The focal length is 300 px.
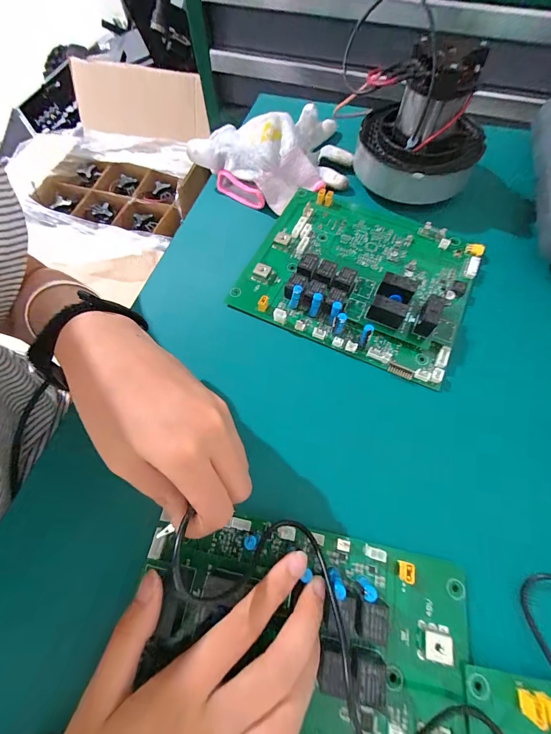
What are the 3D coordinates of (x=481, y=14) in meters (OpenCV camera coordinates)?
(0.244, -0.418, 0.360)

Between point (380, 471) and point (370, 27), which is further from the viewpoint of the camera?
point (370, 27)

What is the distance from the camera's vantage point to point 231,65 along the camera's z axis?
0.500m

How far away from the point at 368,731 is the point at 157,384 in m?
0.221

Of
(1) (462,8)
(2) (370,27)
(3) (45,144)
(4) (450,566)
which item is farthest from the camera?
(3) (45,144)

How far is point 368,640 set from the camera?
17.0 centimetres

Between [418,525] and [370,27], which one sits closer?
[418,525]

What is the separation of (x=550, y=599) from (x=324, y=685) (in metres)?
0.149

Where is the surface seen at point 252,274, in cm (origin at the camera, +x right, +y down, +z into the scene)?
(-2.2, -9.0, 29.4)

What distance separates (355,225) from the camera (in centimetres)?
32.1

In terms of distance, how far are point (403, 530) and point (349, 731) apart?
10.9cm

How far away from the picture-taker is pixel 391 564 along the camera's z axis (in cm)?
19.7

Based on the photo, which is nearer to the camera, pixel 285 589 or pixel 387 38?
pixel 285 589

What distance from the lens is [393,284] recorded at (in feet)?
0.840

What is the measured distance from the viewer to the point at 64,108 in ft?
4.348

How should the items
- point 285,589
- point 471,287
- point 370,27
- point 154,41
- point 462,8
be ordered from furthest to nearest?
point 154,41
point 370,27
point 462,8
point 471,287
point 285,589

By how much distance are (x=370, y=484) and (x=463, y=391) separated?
10.9cm

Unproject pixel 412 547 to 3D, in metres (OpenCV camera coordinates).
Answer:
(0.092, 0.122, 0.205)

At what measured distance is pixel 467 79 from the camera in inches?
10.09

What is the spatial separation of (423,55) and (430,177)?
0.314 ft

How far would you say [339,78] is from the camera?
47.0 cm

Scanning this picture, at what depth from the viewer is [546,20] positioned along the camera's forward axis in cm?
35.5

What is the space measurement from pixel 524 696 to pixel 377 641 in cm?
8.3
